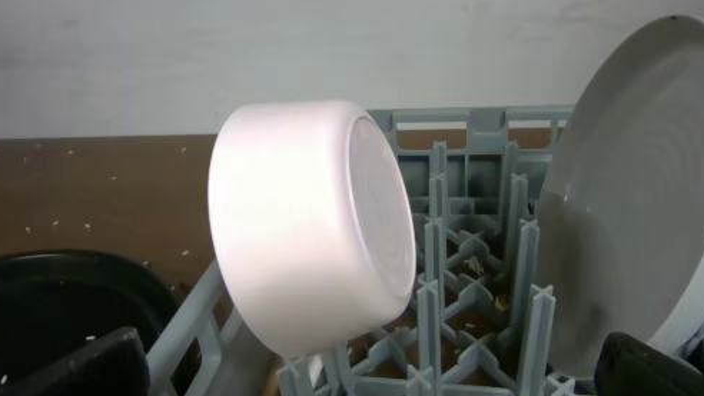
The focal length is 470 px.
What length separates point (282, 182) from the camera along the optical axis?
153 millimetres

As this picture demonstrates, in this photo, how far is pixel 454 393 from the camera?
0.260 metres

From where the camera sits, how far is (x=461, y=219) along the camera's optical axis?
41.1cm

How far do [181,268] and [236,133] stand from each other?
289 mm

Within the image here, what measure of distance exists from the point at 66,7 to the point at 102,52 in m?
0.069

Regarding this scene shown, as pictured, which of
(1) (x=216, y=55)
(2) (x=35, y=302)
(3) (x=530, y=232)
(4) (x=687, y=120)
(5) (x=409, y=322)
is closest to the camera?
(4) (x=687, y=120)

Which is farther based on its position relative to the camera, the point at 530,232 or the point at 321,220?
the point at 530,232

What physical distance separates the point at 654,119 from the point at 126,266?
387mm

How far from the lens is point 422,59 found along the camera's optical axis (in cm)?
57.8

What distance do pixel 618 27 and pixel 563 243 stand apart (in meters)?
0.357

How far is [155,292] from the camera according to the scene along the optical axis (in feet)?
1.173

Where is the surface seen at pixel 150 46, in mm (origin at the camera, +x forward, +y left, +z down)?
(637, 276, -209)

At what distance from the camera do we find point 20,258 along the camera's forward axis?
16.35 inches

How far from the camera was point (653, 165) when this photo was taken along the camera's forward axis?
23.5 centimetres

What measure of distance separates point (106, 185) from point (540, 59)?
55.5 centimetres

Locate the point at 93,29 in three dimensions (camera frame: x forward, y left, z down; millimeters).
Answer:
(639, 356, -233)

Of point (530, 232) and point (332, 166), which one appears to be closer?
point (332, 166)

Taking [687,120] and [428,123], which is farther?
[428,123]

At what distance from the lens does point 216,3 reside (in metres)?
0.590

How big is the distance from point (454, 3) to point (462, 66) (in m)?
0.076

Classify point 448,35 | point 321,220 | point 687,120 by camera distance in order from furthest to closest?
point 448,35 → point 687,120 → point 321,220

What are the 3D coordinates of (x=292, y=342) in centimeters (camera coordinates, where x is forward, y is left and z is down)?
(16.9, 2.1, 5.2)

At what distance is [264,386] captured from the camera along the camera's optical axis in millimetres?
271
